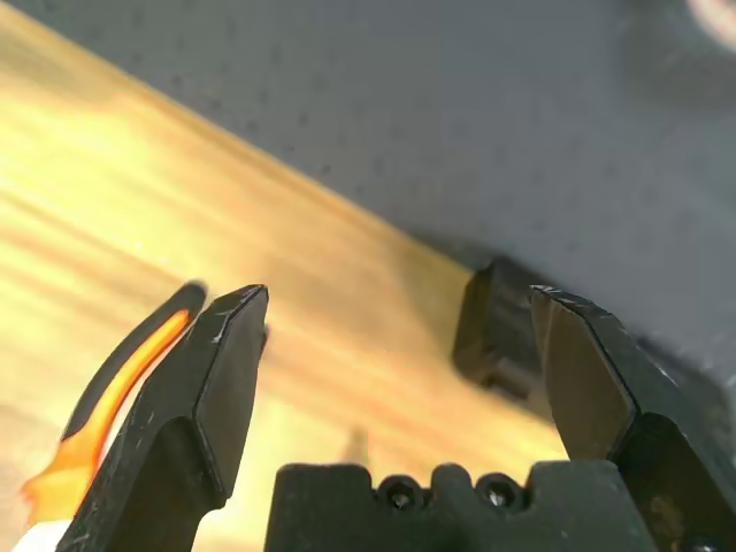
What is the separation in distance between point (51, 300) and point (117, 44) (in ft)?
0.481

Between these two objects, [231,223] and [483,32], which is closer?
[483,32]

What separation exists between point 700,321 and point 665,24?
18.5 centimetres

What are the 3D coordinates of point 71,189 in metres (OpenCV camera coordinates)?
(-0.141, -0.039, 0.221)

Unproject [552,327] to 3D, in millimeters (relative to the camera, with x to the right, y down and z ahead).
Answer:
(47, 14, 113)

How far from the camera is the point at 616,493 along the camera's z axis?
59 millimetres

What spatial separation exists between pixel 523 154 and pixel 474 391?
0.429 ft

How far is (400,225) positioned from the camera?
287 mm

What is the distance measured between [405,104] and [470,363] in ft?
0.454

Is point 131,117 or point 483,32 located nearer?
point 483,32

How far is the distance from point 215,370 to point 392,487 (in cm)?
4.3

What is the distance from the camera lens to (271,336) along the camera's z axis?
0.225 meters

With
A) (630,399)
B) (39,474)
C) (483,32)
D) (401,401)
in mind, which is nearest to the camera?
(630,399)

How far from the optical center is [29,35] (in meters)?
0.251

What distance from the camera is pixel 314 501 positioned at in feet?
0.190

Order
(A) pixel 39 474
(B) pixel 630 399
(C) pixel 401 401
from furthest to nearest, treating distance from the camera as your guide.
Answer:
(C) pixel 401 401, (A) pixel 39 474, (B) pixel 630 399

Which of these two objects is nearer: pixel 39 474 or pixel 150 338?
pixel 39 474

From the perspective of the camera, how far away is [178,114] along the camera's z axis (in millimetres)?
267

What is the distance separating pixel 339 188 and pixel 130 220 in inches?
4.57

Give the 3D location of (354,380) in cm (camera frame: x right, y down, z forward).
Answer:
(-0.4, 5.5, 23.1)

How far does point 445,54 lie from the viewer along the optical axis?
0.665 ft

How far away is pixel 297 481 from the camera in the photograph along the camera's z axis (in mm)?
60

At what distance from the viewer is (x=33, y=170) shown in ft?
0.714
